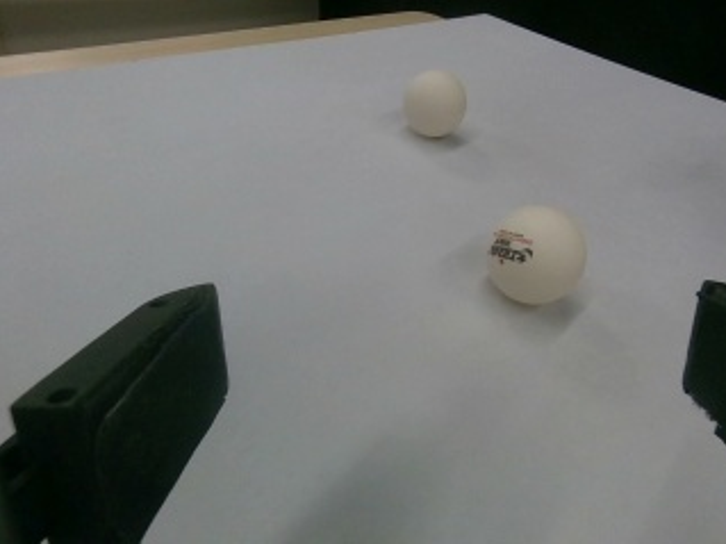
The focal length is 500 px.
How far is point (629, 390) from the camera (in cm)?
18.1
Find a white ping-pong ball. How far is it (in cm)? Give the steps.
Location: (538, 253)
Endpoints: (490, 254), (586, 254)
Size in pixels = 586 - 490 = 96 px
Actual size: about 3.7 cm
Distance = focal length * actual size / size in pixels = 500 * 3.7 / 96 = 19.3 cm
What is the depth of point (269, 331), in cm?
18.1
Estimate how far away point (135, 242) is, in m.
0.207
